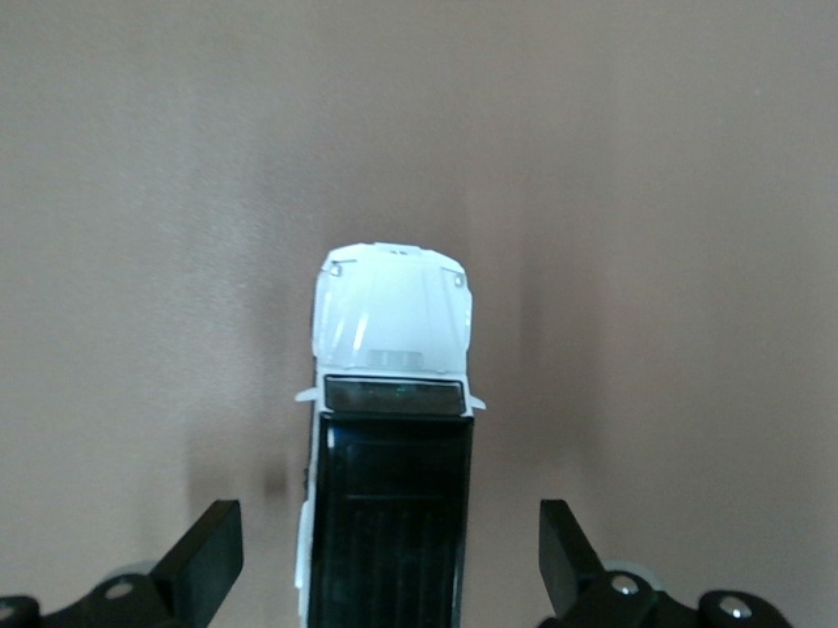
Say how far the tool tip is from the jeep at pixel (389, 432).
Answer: 40 mm
